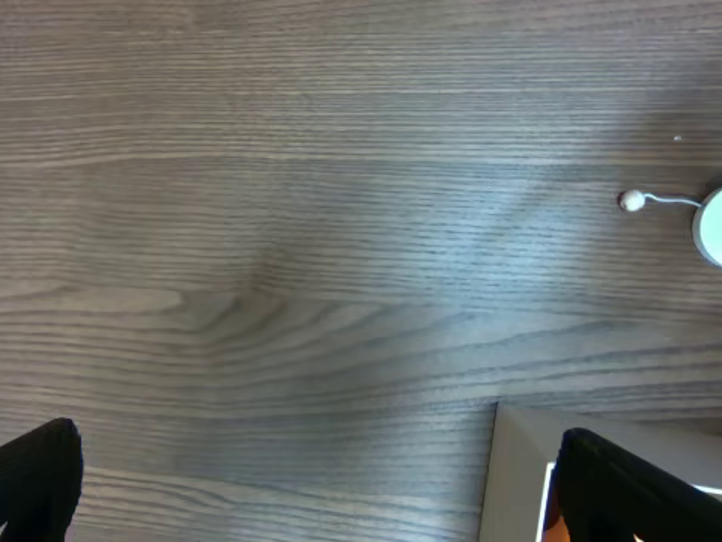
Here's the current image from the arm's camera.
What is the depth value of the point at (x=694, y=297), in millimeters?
Maybe 301 millimeters.
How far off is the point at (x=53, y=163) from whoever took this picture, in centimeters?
It's 31.6 centimeters away.
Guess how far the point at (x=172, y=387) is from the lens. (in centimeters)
Depth: 31.3 centimeters.
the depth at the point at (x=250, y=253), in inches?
It's 12.3 inches away.
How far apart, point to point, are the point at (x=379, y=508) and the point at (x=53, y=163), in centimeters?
roughly 31.5 centimeters
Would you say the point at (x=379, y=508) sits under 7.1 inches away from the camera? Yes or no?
No.
